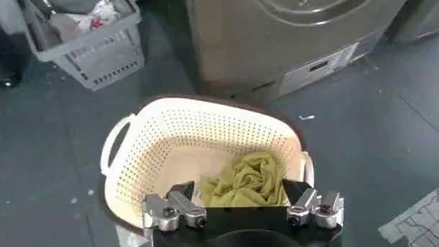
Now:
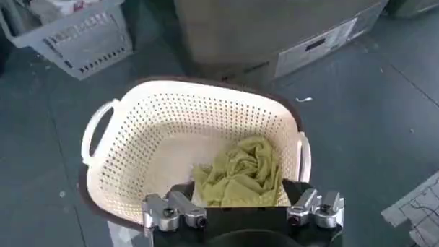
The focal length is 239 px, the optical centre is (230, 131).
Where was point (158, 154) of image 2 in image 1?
[167, 166]
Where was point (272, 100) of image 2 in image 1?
[277, 119]
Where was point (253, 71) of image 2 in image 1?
[259, 89]
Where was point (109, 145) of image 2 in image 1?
[124, 157]
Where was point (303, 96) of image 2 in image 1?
[306, 114]
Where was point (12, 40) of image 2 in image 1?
[37, 54]
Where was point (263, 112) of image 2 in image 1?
[269, 130]
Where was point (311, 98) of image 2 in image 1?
[314, 116]
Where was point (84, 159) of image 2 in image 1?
[102, 170]
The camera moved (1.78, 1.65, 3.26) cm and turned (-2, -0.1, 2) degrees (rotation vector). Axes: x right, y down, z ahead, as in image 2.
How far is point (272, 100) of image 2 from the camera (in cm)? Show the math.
Same point in image 1: (277, 119)
Lens distortion: small
Without the rotation = (277, 119) rotated by (2, 0.1, -2) degrees = (277, 109)
Shift in y = 109 − 100 = 9 px, too small to triangulate
Depth ≈ 47.2 cm
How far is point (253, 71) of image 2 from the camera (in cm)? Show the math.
Same point in image 1: (259, 89)
Lens distortion: small
Without the rotation = (259, 89) rotated by (2, 0.1, -2) degrees = (258, 79)
Shift in y = 79 − 71 = 8 px, too small to triangulate
Depth ≈ 64.3 cm
